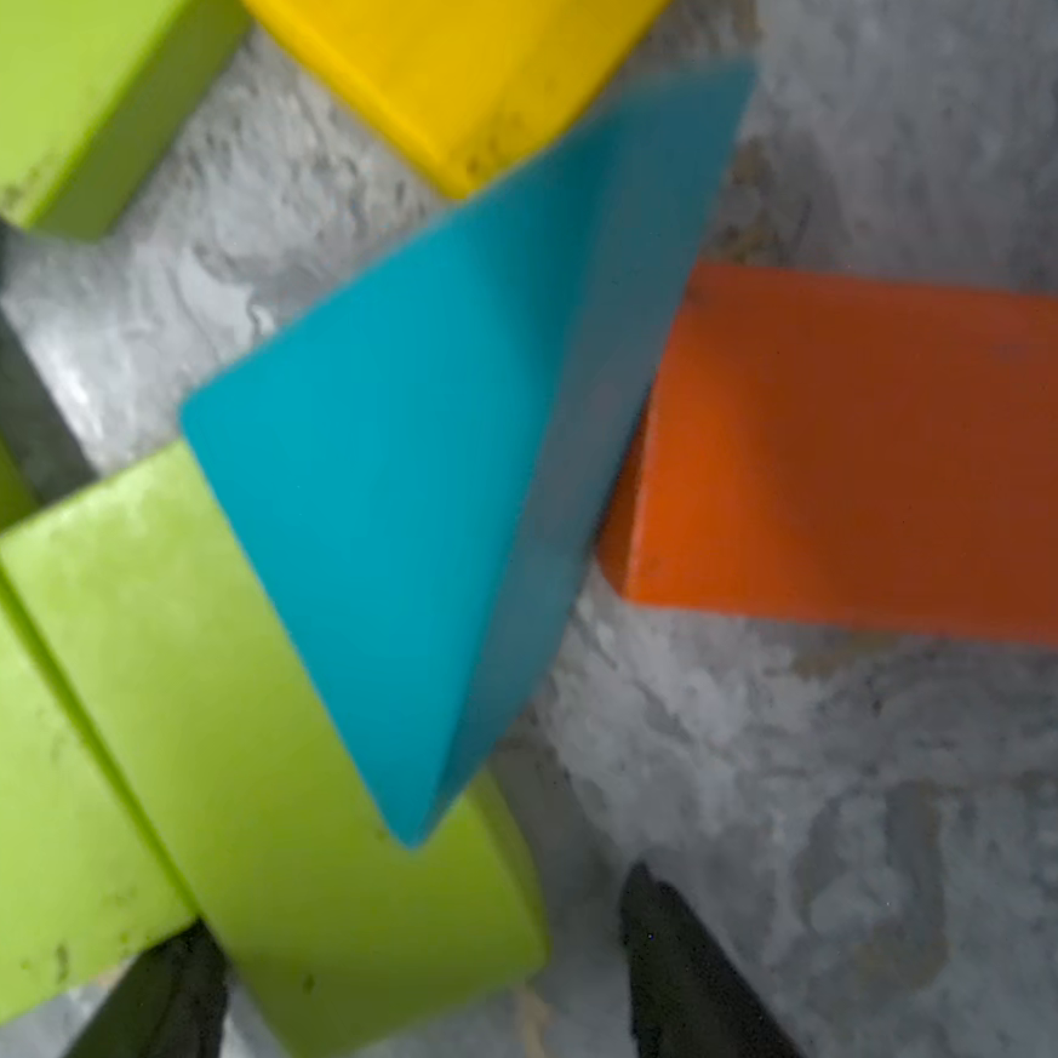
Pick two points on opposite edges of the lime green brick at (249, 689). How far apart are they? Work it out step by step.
Physical span ≈ 6.1 cm
Edge pixels: (117, 474), (447, 1011)
Apparent span = √((447 - 117)² + (1011 - 474)²) = 630 px
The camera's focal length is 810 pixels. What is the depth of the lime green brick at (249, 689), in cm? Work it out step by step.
Distance = focal length · physical span / apparent span = 810 · 6.1 / 630 = 7.8 cm
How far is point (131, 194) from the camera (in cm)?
7.9
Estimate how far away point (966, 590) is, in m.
0.07
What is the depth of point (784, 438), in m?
0.07
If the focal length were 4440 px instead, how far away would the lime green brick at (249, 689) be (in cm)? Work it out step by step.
Distance = focal length · physical span / apparent span = 4440 · 6.1 / 630 = 43.0 cm
